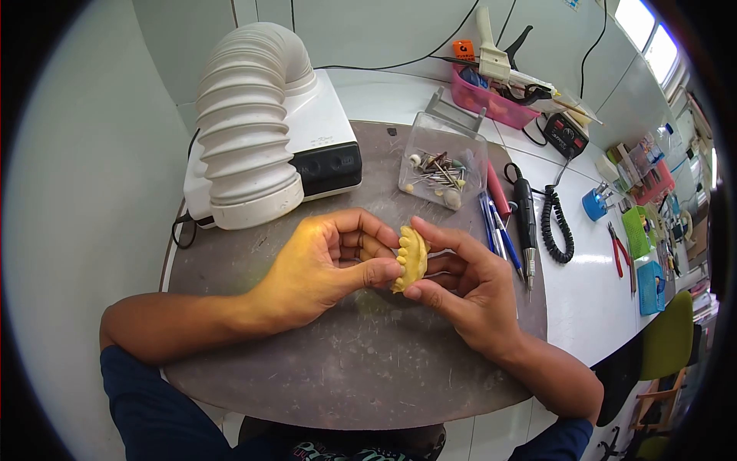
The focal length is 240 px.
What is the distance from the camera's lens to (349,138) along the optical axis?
0.222m

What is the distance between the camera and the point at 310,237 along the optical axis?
0.176 meters

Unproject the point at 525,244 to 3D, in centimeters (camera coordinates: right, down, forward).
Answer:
(20.9, 0.6, 25.7)

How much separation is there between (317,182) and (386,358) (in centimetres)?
18.6

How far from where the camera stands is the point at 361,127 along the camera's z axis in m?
0.318

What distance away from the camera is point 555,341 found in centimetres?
22.6

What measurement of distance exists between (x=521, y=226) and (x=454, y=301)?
7.16 inches

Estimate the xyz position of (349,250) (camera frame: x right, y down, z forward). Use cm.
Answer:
(-1.5, 1.0, 22.1)

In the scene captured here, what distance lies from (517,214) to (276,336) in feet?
1.101

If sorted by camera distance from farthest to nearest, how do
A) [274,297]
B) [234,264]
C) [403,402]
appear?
[234,264], [403,402], [274,297]

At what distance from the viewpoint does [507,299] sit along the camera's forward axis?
161 millimetres

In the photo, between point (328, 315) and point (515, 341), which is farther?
point (328, 315)

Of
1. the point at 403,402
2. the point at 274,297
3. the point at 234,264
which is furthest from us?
the point at 234,264

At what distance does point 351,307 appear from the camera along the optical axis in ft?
0.739

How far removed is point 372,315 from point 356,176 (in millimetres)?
141

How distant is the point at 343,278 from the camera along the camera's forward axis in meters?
0.171

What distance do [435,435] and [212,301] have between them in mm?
509

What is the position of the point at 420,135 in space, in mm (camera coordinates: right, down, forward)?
(75, -143, 295)

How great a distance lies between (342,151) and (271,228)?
11.4cm

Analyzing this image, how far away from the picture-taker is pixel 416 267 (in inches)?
7.13

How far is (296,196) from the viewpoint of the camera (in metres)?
0.134

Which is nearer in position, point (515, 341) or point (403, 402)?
point (515, 341)
